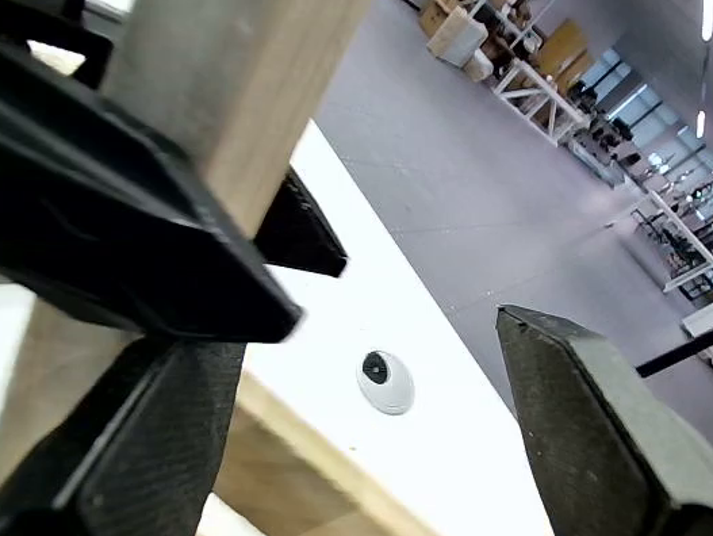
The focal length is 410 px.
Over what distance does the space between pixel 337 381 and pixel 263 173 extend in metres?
0.245

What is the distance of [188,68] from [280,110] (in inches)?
0.63

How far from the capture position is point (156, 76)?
6.9cm

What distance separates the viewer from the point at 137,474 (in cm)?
5.9

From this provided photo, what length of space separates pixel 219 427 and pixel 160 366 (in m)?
0.026

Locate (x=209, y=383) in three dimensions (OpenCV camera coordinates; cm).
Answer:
(-2.8, 2.2, 7.8)

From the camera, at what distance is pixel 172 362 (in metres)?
0.067

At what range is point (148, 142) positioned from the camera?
0.204 ft

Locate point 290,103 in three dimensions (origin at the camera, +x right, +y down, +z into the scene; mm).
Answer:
(-12, -30, 79)

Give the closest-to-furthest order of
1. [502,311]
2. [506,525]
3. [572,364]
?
[572,364]
[502,311]
[506,525]

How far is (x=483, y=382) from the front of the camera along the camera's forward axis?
1.367ft

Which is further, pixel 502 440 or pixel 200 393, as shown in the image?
pixel 502 440

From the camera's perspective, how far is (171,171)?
62mm

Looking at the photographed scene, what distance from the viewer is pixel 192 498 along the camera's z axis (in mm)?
73

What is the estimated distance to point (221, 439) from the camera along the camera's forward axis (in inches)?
3.35

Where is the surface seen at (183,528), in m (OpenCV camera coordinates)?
(-0.031, 0.047, 0.071)

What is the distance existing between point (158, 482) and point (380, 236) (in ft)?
1.394

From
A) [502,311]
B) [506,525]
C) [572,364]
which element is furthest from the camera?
[506,525]

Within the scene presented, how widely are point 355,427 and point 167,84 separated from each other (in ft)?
0.864

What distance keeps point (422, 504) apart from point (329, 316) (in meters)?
0.159

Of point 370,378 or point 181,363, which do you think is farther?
point 370,378

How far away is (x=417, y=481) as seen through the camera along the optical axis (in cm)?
28.9
